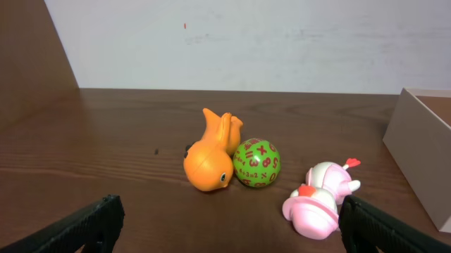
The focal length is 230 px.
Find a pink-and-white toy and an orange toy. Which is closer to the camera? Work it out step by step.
Pink-and-white toy: at (320, 197), depth ≈ 24.8 cm
Orange toy: at (208, 158), depth ≈ 29.8 cm
Comparison: 24.8 < 29.8
Closer to the camera: pink-and-white toy
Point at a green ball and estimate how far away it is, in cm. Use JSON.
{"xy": [256, 163], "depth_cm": 29.5}
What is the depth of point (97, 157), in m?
0.401
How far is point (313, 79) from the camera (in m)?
0.589
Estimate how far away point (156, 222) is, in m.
0.284
